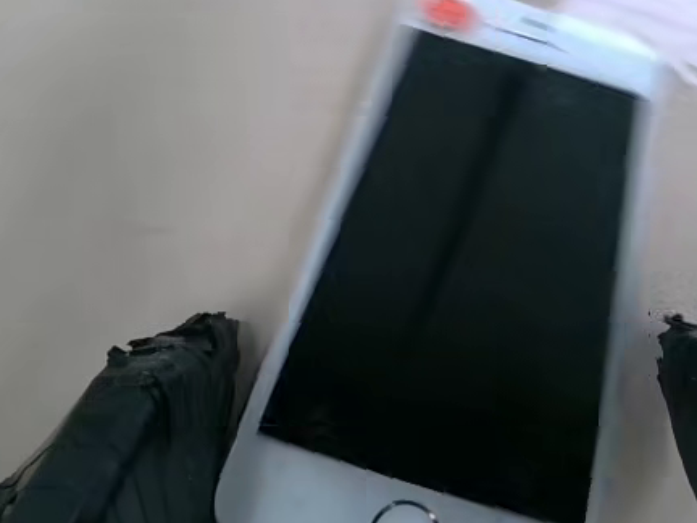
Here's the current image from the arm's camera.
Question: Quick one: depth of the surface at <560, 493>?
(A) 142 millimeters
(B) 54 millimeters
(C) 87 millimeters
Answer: (C)

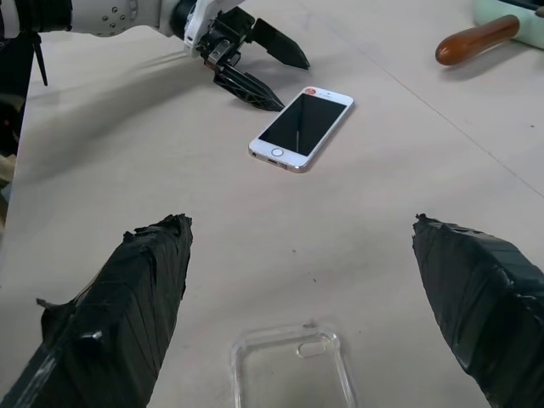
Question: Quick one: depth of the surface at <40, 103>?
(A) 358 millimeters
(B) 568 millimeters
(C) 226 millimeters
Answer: (A)

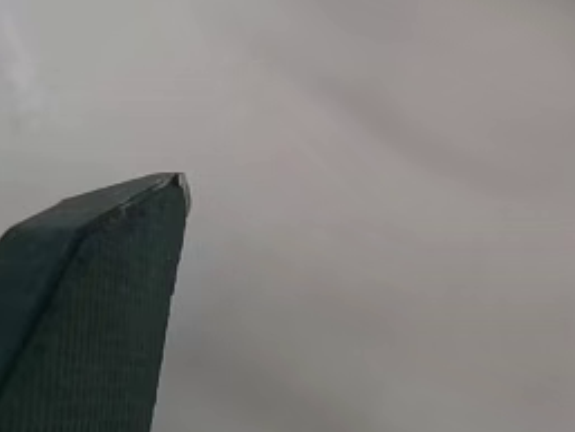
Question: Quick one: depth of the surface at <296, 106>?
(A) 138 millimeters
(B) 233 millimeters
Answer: (B)

